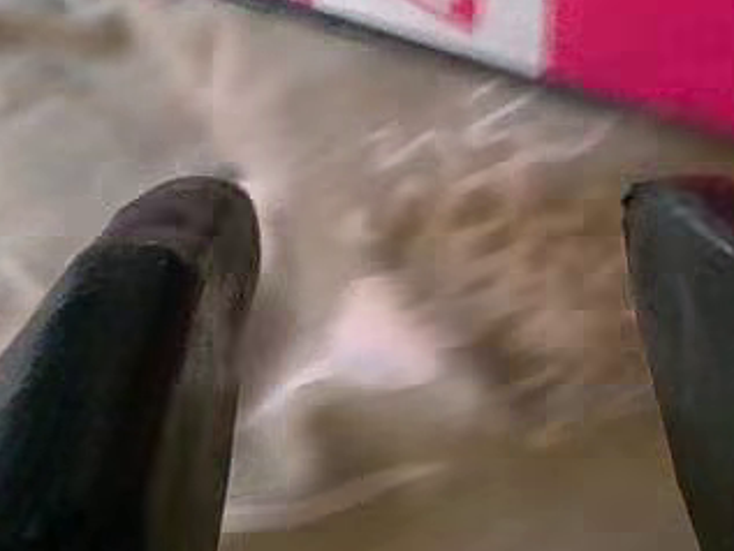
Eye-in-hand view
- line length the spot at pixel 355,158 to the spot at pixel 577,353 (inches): 2.0
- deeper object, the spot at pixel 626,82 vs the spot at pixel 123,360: spot at pixel 626,82
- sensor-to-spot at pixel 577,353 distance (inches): 6.0
